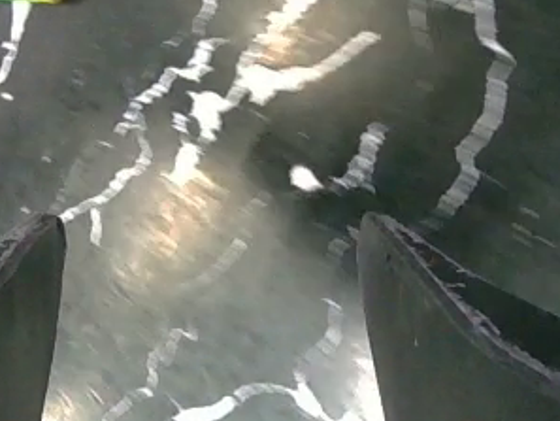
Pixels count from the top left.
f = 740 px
which one is more distant point column 538, row 301 or point column 481, row 374
Use a full sentence.
In terms of distance to the camera, between point column 538, row 301 and point column 481, row 374 the larger belongs to point column 538, row 301.
How far off is point column 525, row 123 from point column 300, row 23 (centimetres)? Tell me briefly.
Point column 300, row 23 and point column 525, row 123 are 5.7cm apart.
I'd like the distance from the camera to point column 525, row 123. I need it in centimetres. Use a full sentence.
The distance between the lens and point column 525, row 123 is 16.8cm.
